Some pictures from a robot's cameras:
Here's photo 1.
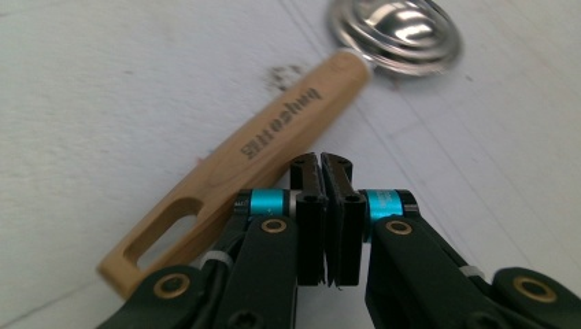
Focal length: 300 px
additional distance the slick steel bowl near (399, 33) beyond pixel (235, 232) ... 8 cm
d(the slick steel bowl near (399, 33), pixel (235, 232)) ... 14 cm
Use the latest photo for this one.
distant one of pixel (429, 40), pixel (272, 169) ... Pixel (429, 40)
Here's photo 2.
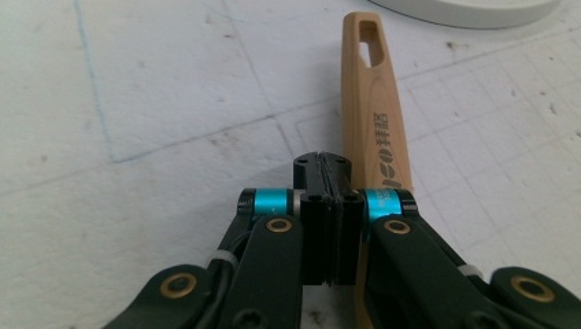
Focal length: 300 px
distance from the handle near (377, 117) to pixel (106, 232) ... 10 cm
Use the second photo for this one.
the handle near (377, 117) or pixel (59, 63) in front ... The handle near (377, 117)
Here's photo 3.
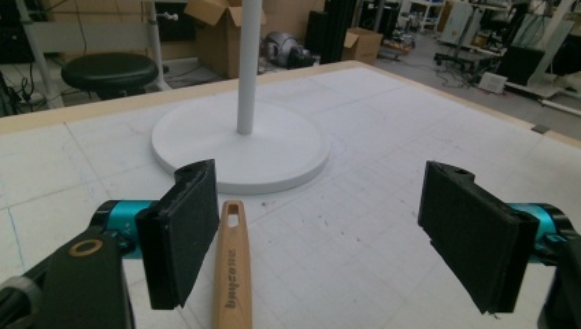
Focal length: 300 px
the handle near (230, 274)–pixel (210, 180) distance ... 11 cm
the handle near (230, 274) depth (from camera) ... 19 cm
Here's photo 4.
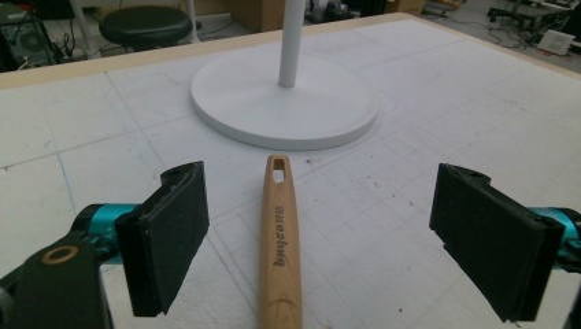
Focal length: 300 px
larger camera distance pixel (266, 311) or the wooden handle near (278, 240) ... The wooden handle near (278, 240)
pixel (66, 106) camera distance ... 29 cm
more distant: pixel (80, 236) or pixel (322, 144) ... Pixel (322, 144)
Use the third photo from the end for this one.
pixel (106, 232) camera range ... 10 cm
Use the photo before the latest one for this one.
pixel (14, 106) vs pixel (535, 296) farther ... Pixel (14, 106)
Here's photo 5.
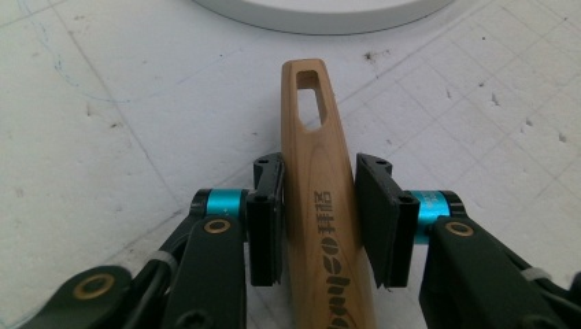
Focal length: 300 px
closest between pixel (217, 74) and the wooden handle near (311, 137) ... The wooden handle near (311, 137)
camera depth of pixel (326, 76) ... 9 cm
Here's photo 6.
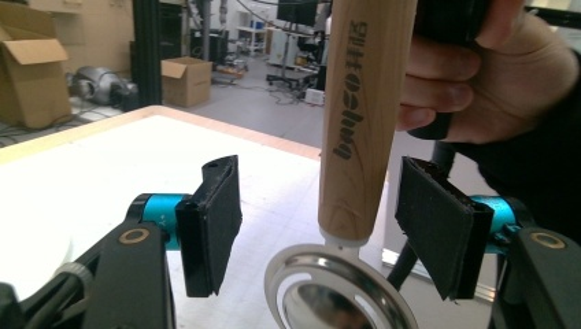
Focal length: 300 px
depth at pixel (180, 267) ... 29 cm
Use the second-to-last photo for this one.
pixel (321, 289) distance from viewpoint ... 7 cm
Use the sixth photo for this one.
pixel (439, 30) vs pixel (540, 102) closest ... Pixel (439, 30)
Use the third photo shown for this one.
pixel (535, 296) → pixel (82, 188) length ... 38 cm
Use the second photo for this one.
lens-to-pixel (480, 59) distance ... 16 cm
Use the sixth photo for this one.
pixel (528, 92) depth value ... 17 cm
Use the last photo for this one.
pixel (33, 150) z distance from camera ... 44 cm
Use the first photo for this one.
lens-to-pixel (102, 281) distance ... 10 cm
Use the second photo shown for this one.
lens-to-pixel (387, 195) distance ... 8 cm
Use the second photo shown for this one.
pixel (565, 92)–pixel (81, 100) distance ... 23 cm
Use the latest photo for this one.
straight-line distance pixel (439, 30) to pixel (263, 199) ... 32 cm
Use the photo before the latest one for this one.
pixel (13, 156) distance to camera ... 12 cm
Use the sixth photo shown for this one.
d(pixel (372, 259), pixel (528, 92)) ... 24 cm
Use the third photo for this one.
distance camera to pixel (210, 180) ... 9 cm
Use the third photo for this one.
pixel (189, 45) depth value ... 259 cm
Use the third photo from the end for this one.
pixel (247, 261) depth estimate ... 18 cm
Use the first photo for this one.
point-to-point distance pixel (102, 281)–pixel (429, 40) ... 18 cm
